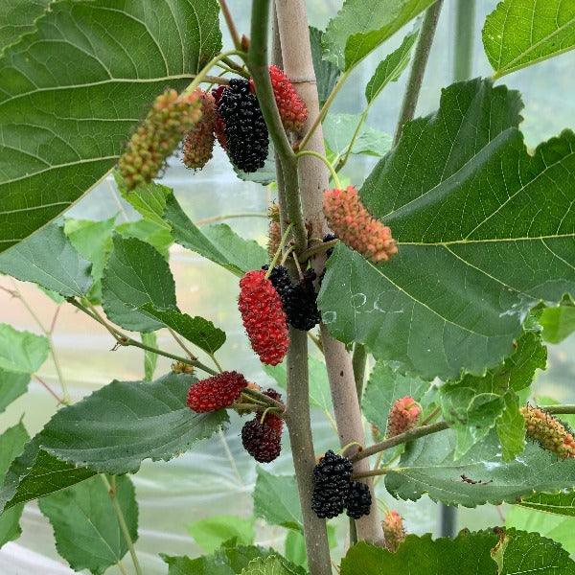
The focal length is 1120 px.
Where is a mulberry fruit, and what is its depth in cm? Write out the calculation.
Position in the image: (158, 136)
Opposite edges: (125, 183), (195, 91)
Size in pixels = sqrt((195 - 125)**2 + (183 - 91)**2) = 116 px
Actual size ~ 2.9 cm
Depth = focal length * actual size / size in pixels = 1120 * 2.9 / 116 = 28.0 cm
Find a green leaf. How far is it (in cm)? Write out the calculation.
Position in the image: (215, 241)
Opposite edges: (164, 215), (261, 265)
Size in pixels = sqrt((261 - 164)**2 + (265 - 215)**2) = 109 px
Actual size ~ 4.4 cm
Depth = focal length * actual size / size in pixels = 1120 * 4.4 / 109 = 45.2 cm
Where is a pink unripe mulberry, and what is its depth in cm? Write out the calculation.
Position in the image: (264, 317)
Opposite edges: (250, 271), (276, 364)
Size in pixels = sqrt((276 - 250)**2 + (364 - 271)**2) = 97 px
Actual size ~ 2.9 cm
Depth = focal length * actual size / size in pixels = 1120 * 2.9 / 97 = 33.5 cm
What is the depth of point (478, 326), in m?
0.30
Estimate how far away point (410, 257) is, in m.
0.33
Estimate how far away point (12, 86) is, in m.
0.28
